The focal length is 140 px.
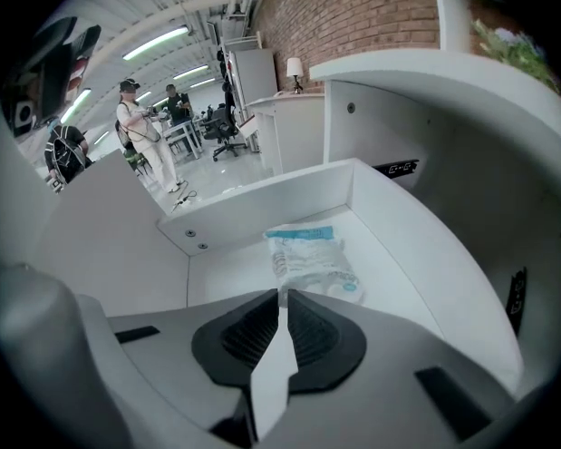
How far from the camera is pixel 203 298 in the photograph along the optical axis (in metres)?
0.162

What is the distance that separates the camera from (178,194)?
5.188 ft

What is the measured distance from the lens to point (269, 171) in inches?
60.07

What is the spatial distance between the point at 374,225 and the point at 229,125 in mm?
2501

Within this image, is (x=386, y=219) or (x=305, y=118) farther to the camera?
(x=305, y=118)

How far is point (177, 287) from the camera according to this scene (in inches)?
6.13

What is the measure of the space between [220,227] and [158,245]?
90mm

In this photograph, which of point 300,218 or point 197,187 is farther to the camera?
point 197,187

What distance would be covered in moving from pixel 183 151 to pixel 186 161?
1551 mm

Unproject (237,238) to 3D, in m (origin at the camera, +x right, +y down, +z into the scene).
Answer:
(-0.064, 0.021, 0.201)

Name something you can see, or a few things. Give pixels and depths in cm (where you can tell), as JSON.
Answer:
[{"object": "crumpled packet", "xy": [309, 259]}, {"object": "drawer", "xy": [263, 209], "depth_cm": 18.0}]

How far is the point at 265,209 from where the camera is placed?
0.590 ft

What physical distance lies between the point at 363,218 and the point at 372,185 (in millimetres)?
56

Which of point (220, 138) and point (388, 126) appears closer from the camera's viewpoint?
point (388, 126)

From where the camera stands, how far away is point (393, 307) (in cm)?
11.9

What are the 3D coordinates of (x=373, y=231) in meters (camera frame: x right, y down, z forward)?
(0.138, 0.011, 0.179)

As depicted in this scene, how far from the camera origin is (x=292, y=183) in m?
0.167

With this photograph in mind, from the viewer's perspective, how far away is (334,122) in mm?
149
